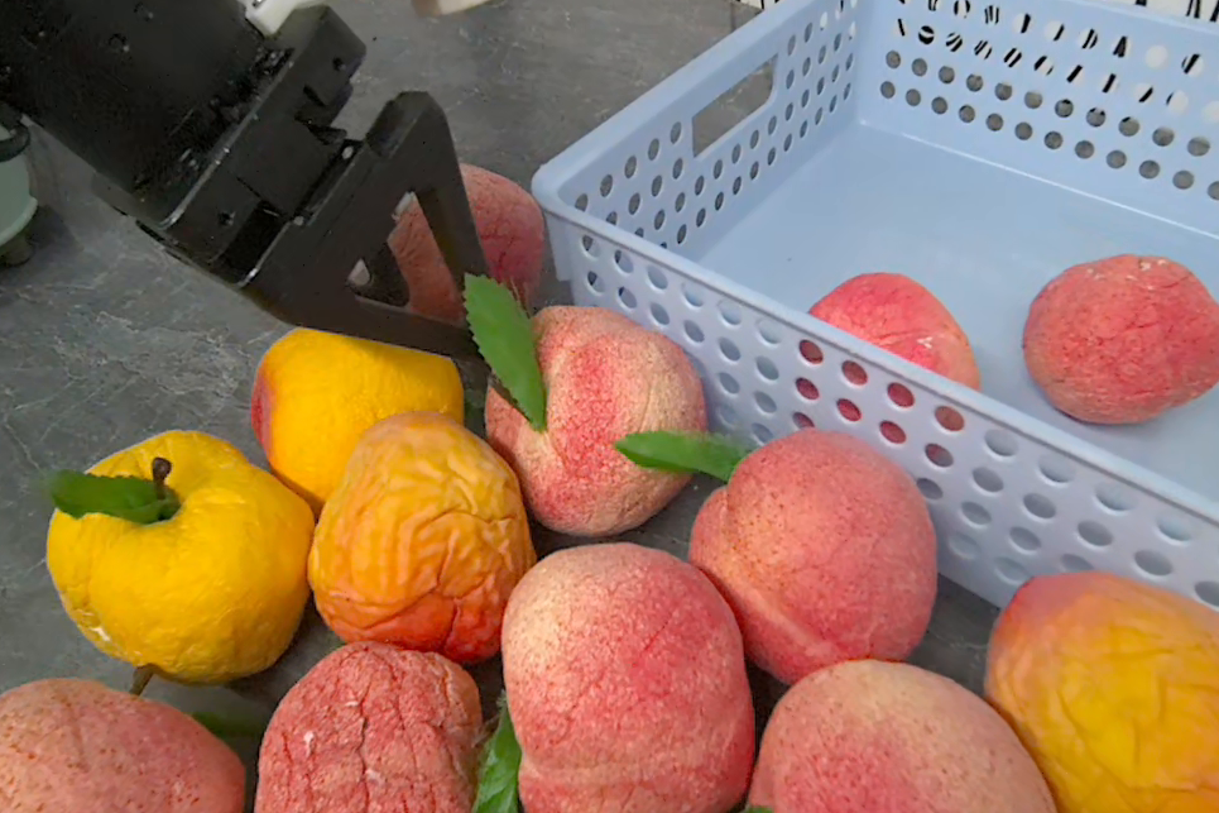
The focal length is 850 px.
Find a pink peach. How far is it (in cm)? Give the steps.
Location: (628, 684)
Endpoints: (510, 713), (748, 682)
Size in the image = √((748 − 510)² + (713 − 682)²) = 240 px
True size ≈ 5.7 cm
Distance = focal length × true size / size in the image = 850 × 5.7 / 240 = 20.2 cm
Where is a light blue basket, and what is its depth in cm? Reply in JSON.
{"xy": [990, 130], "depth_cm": 43.0}
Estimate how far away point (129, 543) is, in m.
0.23
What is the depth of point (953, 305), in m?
0.37
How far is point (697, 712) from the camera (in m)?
0.20
